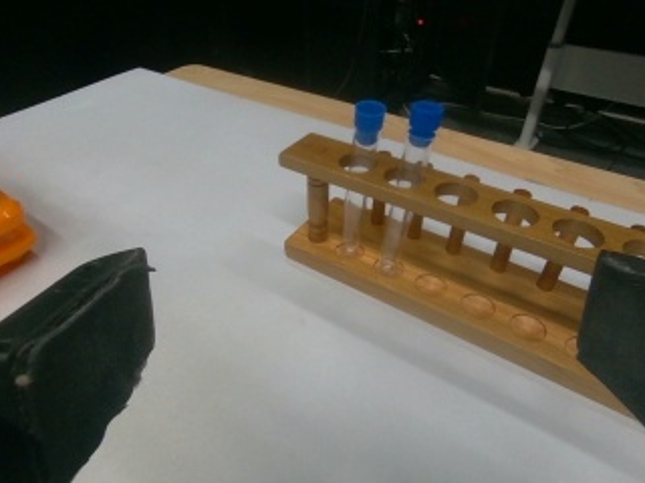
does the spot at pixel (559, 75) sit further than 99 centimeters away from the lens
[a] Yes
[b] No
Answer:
a
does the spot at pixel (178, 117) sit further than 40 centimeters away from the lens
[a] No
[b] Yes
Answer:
b
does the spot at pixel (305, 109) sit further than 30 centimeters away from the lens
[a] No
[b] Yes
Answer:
b
